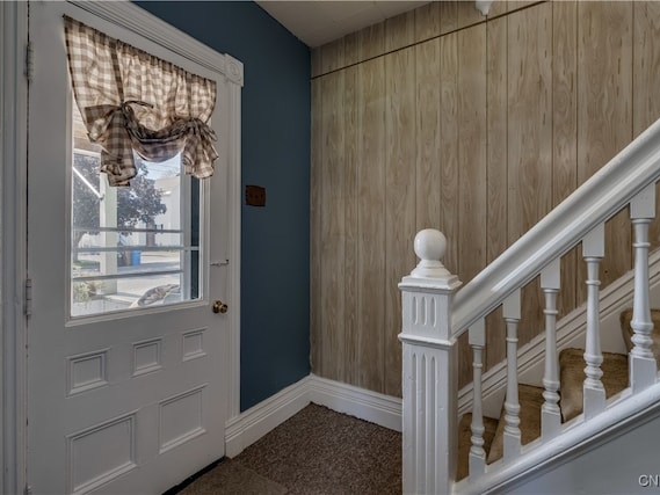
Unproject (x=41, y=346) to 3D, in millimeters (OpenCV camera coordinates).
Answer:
(-1004, 342, 1103)

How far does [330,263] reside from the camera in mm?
2350

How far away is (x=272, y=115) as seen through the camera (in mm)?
2059

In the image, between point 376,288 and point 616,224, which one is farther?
point 376,288

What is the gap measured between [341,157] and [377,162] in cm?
27

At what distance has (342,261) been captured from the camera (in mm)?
2302

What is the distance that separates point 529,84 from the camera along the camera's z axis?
177 cm

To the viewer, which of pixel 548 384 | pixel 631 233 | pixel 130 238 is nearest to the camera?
pixel 548 384

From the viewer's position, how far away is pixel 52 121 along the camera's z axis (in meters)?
1.13

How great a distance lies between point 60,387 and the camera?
3.79 feet

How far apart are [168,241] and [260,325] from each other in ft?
2.53

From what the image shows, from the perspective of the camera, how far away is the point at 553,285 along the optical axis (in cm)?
99

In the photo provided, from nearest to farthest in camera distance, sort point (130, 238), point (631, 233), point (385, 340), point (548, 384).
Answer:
point (548, 384) → point (130, 238) → point (631, 233) → point (385, 340)

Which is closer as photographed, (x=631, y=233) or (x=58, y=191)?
(x=58, y=191)

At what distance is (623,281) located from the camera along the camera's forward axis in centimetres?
161

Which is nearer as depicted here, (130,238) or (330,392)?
(130,238)

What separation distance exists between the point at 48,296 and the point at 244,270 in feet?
2.98

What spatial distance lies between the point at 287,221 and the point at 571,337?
1673 millimetres

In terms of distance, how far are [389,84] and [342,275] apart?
1270 millimetres

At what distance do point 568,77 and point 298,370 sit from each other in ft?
7.47

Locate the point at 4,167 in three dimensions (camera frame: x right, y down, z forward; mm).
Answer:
(-1052, -258, 1018)

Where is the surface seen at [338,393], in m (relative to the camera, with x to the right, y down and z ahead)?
(0.05, 1.00, 2.27)

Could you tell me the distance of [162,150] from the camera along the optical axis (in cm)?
144
